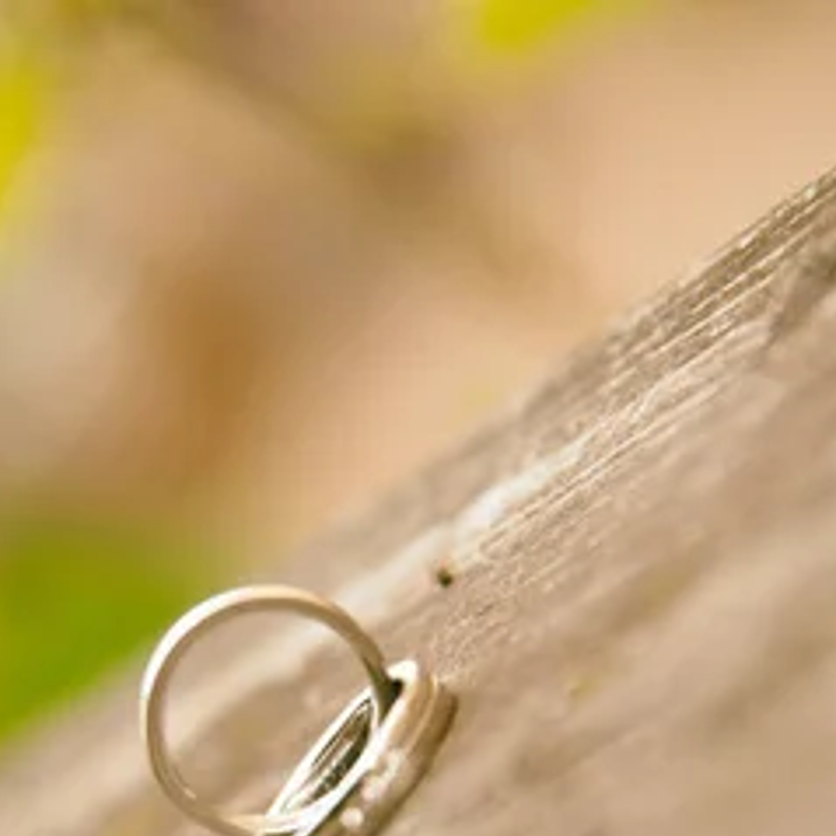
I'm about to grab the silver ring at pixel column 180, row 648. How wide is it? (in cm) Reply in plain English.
Roughly 2.1 centimeters.

